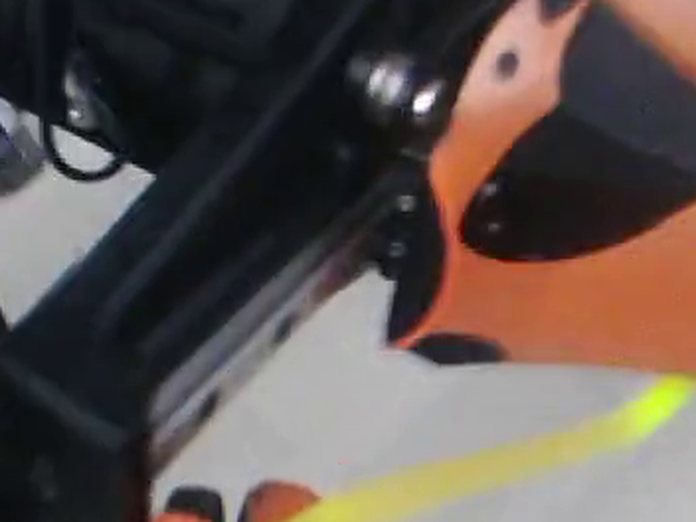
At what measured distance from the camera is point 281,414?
54.0 centimetres

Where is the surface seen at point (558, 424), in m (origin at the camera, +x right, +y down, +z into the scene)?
(0.098, 0.077, 0.472)

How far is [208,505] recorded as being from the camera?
4.09 inches

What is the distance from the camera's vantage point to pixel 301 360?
0.565 m

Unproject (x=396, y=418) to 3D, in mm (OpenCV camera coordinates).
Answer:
(25, 82, 509)

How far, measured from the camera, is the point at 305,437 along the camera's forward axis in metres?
0.522

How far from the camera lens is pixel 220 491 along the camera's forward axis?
10.8cm

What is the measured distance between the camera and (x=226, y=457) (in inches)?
20.96

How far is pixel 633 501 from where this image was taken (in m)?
0.432

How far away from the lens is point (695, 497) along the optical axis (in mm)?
424

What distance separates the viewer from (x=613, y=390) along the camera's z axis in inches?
18.72

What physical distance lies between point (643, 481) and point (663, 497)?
1.1 cm

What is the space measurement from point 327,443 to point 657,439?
0.528 ft

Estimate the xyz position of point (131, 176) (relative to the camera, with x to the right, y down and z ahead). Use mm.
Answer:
(-178, -70, 792)
